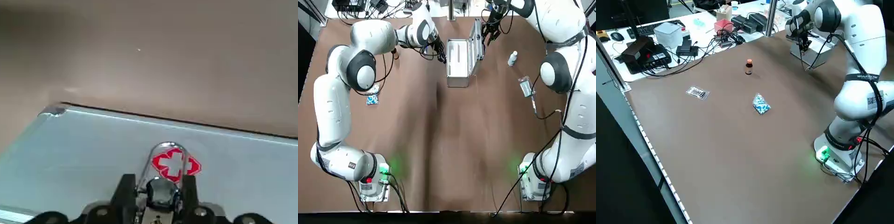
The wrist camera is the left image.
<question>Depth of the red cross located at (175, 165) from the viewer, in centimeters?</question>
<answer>19.0 cm</answer>
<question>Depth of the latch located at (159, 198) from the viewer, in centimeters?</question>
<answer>15.1 cm</answer>
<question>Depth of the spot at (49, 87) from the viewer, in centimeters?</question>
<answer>25.6 cm</answer>
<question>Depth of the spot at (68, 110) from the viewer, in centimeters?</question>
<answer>24.5 cm</answer>
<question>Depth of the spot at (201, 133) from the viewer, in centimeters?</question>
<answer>21.9 cm</answer>
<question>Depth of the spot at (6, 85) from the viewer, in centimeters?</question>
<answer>26.7 cm</answer>
